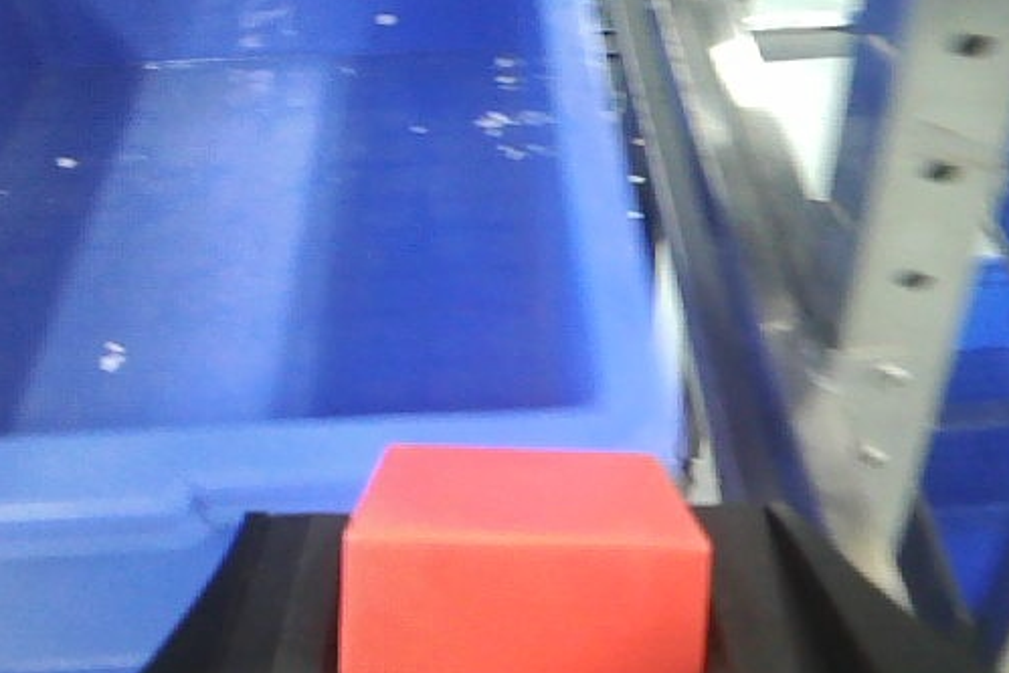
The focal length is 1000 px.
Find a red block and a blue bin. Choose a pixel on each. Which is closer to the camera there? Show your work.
Red block: pixel (524, 631), depth ≈ 8.7 cm
Blue bin: pixel (251, 197), depth ≈ 57.1 cm
Compare the depths: 8.7 < 57.1
Closer: red block
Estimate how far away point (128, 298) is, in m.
0.518
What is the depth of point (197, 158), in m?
0.596
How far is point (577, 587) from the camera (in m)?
0.087
